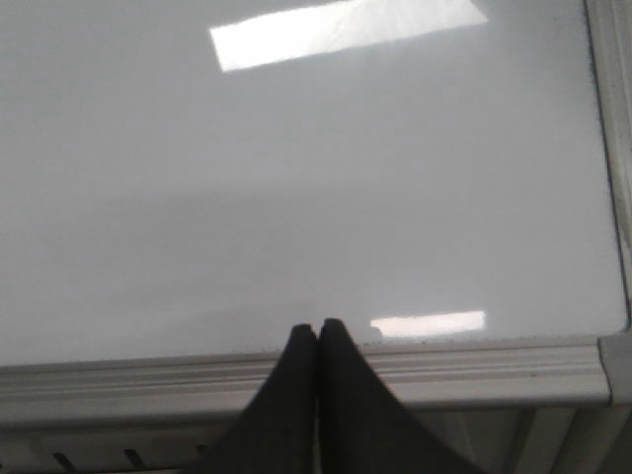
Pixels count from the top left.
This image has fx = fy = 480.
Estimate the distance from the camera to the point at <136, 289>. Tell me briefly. It's roughly 18.2 centimetres from the lens.
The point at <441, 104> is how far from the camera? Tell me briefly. It's roughly 18.7 centimetres from the lens.
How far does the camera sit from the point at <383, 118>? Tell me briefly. 18.9 centimetres, roughly.
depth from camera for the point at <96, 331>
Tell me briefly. Approximately 17.8 centimetres.
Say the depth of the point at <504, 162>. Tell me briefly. About 18.2 centimetres from the camera.
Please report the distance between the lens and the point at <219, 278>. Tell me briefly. 18.2 centimetres, roughly.
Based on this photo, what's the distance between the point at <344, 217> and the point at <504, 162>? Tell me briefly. It's about 6.3 centimetres.
